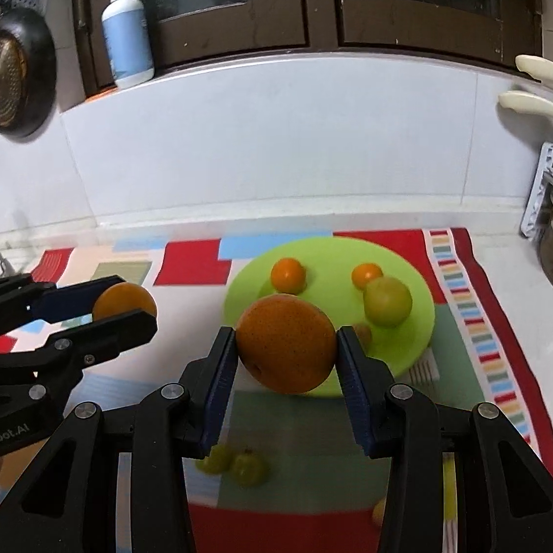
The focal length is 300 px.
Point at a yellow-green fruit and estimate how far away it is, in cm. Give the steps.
Location: (386, 297)
Endpoints: (388, 276), (388, 327)
Span in the image = 327 − 276 = 51 px
True span ≈ 4.8 cm
Distance from the camera = focal length × true span / span in the image = 300 × 4.8 / 51 = 28.2 cm
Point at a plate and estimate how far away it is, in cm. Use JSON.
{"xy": [329, 259], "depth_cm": 37.3}
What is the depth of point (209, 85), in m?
0.320
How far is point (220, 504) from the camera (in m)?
0.164
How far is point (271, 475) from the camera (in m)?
0.185
